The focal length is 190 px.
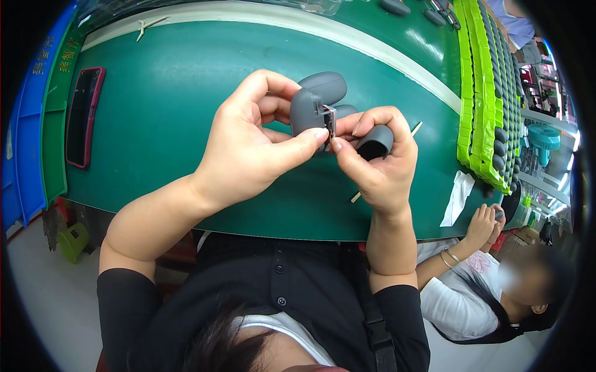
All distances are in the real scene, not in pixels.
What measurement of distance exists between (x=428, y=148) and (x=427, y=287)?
12.94 inches

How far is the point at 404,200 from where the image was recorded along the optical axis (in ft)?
0.571

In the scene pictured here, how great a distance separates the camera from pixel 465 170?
1.028 ft

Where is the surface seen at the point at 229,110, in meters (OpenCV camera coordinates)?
(-0.045, -0.060, 0.123)

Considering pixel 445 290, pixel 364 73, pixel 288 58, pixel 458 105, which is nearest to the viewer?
pixel 288 58

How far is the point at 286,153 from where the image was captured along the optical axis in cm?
13.5

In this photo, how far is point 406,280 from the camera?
0.253 metres

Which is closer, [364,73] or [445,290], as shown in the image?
[364,73]

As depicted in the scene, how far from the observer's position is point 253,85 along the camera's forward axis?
0.122 m

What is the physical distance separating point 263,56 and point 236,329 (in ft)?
1.007

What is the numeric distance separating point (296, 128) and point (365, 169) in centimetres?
6.9

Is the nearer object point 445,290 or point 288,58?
point 288,58

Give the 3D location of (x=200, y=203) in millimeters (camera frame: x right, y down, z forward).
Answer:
(-75, 9, 145)

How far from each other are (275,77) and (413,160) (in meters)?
0.138

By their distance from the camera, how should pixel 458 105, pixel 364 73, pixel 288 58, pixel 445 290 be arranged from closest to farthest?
pixel 288 58 → pixel 364 73 → pixel 458 105 → pixel 445 290

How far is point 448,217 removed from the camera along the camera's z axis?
353 millimetres

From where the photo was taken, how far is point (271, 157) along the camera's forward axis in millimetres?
134

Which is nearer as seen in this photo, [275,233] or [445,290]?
[275,233]

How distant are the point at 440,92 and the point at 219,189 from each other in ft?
1.340

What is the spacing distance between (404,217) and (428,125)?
0.203 metres

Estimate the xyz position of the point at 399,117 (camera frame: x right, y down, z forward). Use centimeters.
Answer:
(8.9, -6.3, 13.2)

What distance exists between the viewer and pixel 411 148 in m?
0.141

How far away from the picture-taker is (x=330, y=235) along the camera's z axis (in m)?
0.284
